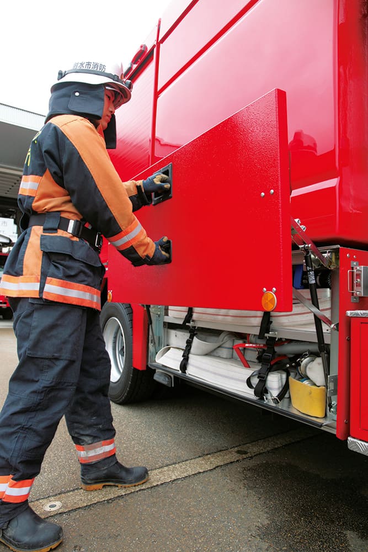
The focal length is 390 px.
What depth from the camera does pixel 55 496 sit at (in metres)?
1.80

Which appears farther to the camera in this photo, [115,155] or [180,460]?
[115,155]

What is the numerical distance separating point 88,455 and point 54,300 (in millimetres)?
833

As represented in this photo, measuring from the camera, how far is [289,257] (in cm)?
133

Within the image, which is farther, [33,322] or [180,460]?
[180,460]

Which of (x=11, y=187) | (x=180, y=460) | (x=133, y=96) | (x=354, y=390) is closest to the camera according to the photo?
(x=354, y=390)

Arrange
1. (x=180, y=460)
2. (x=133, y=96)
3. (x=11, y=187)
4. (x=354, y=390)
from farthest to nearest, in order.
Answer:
(x=11, y=187) > (x=133, y=96) > (x=180, y=460) > (x=354, y=390)

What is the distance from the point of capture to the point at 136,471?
6.38 feet

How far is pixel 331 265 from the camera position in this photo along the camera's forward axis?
4.83ft

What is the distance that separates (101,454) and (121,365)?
4.73 ft

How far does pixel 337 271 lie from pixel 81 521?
1.44 meters

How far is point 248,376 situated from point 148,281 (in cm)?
73

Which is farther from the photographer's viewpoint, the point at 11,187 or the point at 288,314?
the point at 11,187

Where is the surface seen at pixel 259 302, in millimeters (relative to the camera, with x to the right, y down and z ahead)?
(269, 96, 1402)

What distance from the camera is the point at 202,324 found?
2250mm

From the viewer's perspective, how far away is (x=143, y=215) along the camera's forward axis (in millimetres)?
2221

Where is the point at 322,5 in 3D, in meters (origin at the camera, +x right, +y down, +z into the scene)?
(0.53, -1.03, 1.50)

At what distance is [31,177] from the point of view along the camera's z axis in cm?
163

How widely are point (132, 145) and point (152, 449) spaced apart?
86.9 inches

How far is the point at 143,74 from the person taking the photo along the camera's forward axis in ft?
9.71

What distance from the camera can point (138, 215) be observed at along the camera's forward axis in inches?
89.3

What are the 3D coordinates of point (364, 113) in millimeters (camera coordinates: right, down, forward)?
(696, -625, 1509)

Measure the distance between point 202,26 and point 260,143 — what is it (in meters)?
1.19
